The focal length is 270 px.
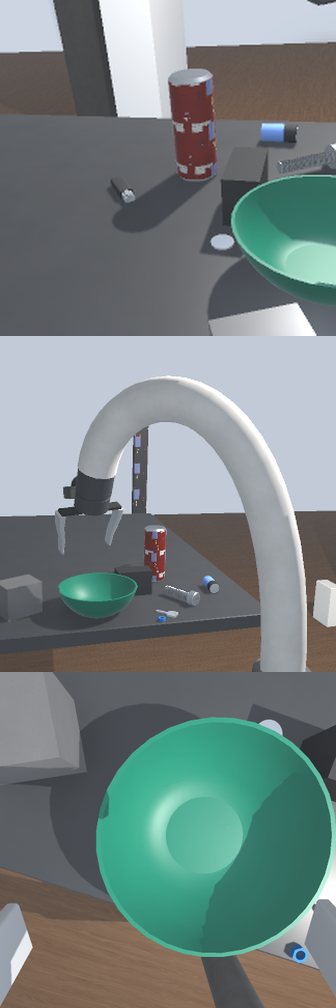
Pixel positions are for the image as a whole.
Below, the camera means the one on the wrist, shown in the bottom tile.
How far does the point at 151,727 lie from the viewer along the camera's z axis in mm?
221

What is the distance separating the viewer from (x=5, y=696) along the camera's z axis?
0.15 meters

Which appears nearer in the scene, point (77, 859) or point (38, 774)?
point (38, 774)

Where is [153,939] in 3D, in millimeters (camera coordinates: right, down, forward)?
(-10, 67, 186)

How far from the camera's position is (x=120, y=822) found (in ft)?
0.65

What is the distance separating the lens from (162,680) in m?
0.22

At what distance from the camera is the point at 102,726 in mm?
220

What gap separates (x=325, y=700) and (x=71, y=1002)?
123.8cm

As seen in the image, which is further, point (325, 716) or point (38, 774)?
point (325, 716)

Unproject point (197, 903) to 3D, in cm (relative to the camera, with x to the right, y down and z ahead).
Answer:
(2.4, 5.2, 22.3)

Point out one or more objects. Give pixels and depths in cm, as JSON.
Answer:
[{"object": "block", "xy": [8, 727], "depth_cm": 15.7}, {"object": "nut", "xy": [300, 957], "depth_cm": 24.6}, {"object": "bowl", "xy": [215, 837], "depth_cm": 23.0}]

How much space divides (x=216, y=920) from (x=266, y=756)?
12.7 centimetres

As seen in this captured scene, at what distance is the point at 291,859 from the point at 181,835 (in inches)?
3.46

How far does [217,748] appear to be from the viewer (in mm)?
196

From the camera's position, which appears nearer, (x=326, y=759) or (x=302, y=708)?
(x=326, y=759)

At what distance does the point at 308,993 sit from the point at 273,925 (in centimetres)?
117.0

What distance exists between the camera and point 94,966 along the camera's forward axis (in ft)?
3.45

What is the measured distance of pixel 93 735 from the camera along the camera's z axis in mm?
220
